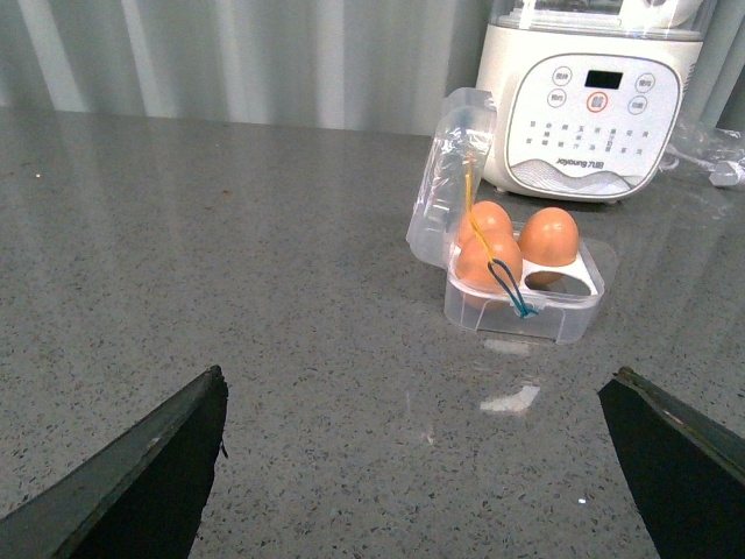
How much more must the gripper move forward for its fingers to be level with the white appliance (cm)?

39.6cm

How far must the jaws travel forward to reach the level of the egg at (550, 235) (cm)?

22.7cm

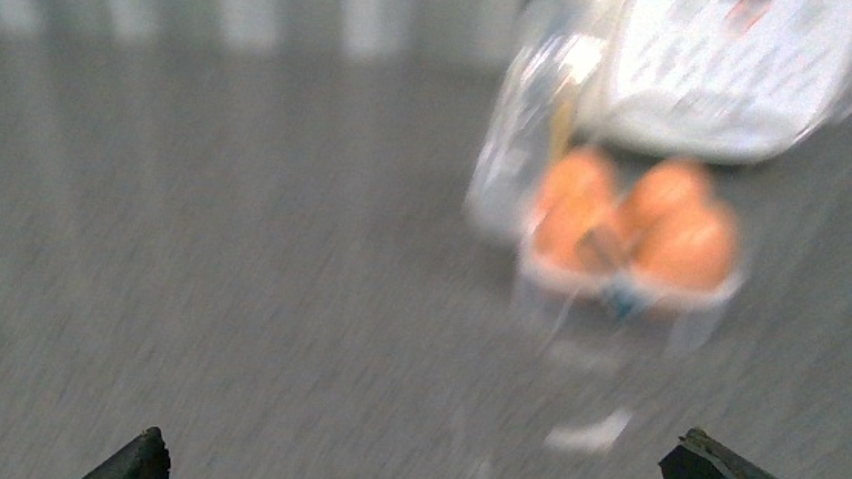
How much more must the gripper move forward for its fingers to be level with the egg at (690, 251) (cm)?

17.6cm

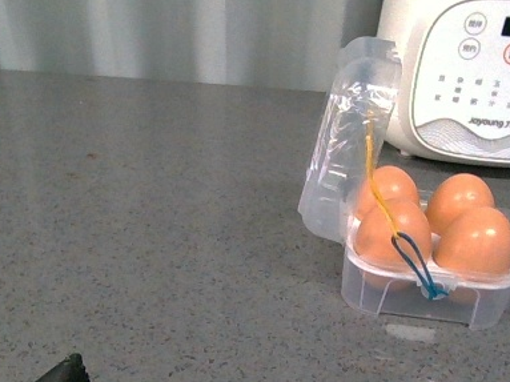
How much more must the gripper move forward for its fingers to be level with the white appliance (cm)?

39.6cm

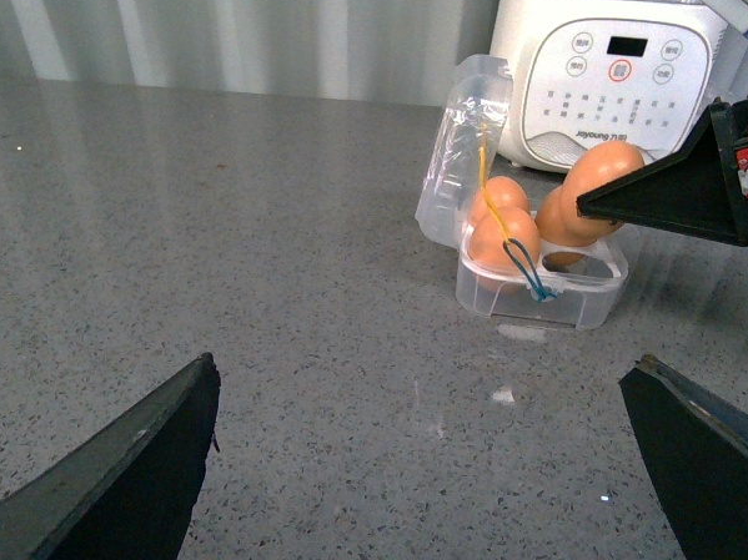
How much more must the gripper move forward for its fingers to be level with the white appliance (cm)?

39.5cm

